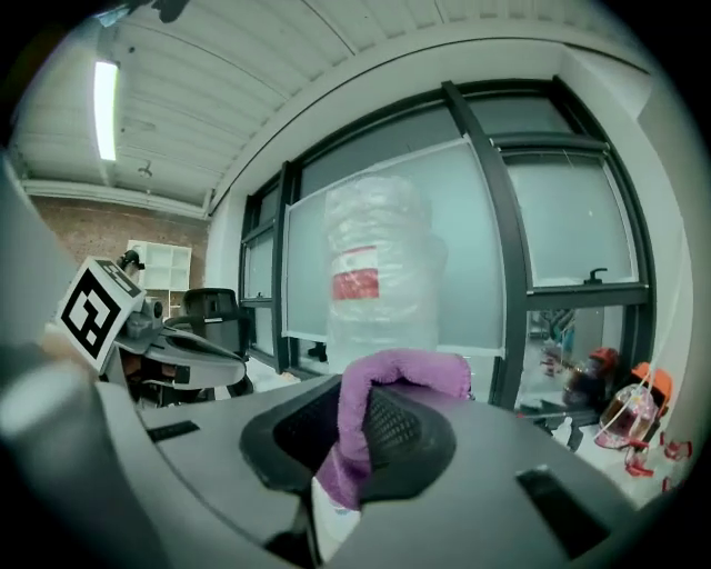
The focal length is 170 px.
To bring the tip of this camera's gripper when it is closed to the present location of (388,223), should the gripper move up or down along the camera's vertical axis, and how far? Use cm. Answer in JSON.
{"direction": "up", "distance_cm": 17.6}

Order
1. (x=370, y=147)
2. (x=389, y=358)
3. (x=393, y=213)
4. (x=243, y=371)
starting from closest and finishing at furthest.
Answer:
(x=389, y=358), (x=243, y=371), (x=393, y=213), (x=370, y=147)

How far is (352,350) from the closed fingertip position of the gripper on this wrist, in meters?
0.22

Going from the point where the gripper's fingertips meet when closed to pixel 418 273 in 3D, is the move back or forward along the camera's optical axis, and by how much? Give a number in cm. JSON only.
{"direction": "forward", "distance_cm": 18.8}

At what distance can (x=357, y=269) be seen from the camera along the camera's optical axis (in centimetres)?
31.3

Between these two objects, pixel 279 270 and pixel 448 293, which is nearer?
pixel 448 293

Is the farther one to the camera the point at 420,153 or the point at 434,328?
the point at 420,153

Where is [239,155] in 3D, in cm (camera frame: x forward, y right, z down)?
(149.6, -143.8, -168.6)

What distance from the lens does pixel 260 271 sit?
173.7 centimetres

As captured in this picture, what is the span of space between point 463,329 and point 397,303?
66.4 cm

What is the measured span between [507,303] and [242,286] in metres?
2.47

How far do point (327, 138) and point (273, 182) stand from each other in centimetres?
92.6

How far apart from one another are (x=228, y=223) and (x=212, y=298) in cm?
168.0

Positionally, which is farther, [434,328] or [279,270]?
[279,270]

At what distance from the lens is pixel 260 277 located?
172.2 centimetres

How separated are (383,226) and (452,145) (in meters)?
1.03

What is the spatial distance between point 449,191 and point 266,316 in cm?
205.5

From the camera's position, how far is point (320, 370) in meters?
1.37

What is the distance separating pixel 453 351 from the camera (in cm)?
75.3

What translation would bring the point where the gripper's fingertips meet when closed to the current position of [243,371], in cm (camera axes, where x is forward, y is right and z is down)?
(4.9, -11.6, 3.7)

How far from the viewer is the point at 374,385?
0.08 meters

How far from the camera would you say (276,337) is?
55.12 inches

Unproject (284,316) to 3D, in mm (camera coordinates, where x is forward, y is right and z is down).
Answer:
(1460, -643, 232)

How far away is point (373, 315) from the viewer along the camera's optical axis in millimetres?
300

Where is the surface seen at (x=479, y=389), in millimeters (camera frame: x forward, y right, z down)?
(701, 664, 529)

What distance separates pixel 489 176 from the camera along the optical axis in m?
0.60

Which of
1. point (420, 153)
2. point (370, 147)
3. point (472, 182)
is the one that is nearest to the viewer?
point (472, 182)
